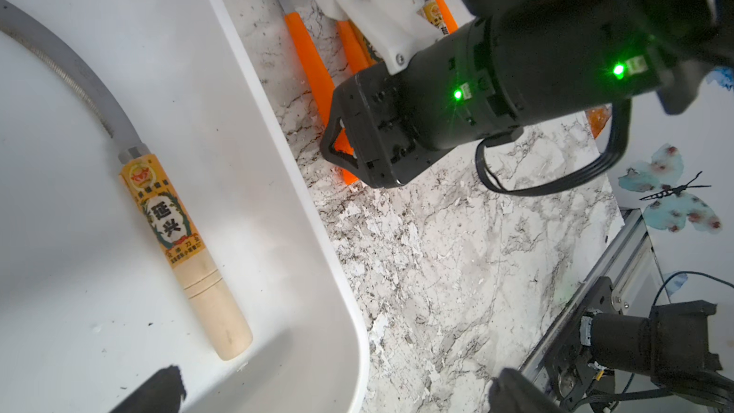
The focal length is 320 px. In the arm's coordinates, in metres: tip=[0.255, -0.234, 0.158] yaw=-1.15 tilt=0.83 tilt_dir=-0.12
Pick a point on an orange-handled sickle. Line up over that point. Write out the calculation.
Orange-handled sickle: at (312, 64)
Going straight down, the gripper lands at: (234, 326)
Offset right in the image ~ 0.053 m
Offset up in the image ~ 0.192 m
Image right, in the arm's axes = (cos(yaw), sin(yaw)) = (cos(-1.15), sin(-1.15)) = (0.408, -0.913)
Image up, in the arm's axes = (-sin(yaw), cos(yaw)) = (0.913, 0.408)
Move = offset right * image right + offset up * image up = 0.053 * (0.408, -0.913) + 0.192 * (0.913, 0.408) = (0.197, 0.030) m
New position = tip + move = (0.255, -0.234) + (0.197, 0.030) = (0.452, -0.204) m
Distance to move = sqrt(0.197**2 + 0.030**2) = 0.199 m
Lined up already (within 0.02 m)? 0.199 >= 0.02, so no
